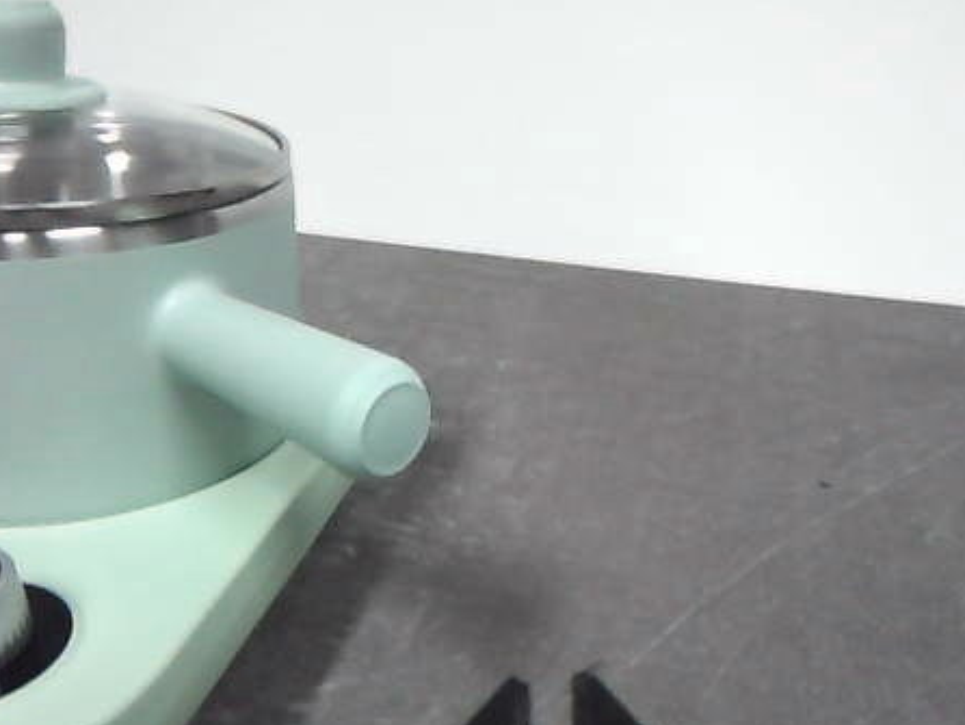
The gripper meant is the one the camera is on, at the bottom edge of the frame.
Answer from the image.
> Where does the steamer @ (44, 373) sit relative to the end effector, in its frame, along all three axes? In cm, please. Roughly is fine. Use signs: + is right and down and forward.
(-14, +0, +15)
